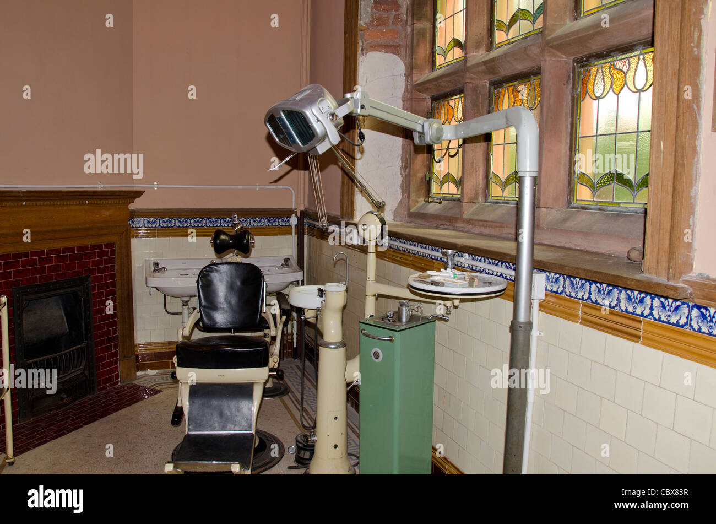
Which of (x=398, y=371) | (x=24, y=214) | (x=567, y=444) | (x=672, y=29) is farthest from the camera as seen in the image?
(x=24, y=214)

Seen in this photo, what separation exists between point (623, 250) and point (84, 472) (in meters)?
3.07

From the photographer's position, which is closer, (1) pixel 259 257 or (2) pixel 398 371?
(2) pixel 398 371

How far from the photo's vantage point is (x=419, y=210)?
152 inches

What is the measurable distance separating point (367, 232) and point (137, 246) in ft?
8.74

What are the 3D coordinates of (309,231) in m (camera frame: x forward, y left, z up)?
(5.14, 0.43, 0.27)

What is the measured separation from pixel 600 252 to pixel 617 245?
82mm

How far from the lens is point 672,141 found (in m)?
1.66

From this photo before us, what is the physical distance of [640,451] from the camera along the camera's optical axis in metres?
1.79

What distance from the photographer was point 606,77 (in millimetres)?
2457

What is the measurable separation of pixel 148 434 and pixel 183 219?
186cm

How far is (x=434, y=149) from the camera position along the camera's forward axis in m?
3.81

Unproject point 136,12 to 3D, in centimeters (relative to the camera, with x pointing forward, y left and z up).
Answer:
(458, 176, 198)

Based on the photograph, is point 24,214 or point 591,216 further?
point 24,214

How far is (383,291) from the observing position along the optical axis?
290 centimetres

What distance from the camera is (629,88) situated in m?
2.34

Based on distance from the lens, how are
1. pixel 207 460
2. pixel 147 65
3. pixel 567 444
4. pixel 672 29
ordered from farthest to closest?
pixel 147 65 → pixel 207 460 → pixel 567 444 → pixel 672 29

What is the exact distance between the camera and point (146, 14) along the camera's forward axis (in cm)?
462

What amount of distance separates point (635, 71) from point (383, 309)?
6.37 ft

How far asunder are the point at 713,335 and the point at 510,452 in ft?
2.77

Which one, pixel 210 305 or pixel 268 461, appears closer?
pixel 268 461

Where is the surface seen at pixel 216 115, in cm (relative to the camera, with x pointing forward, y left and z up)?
(492, 120, 124)

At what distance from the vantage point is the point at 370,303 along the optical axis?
9.71 feet
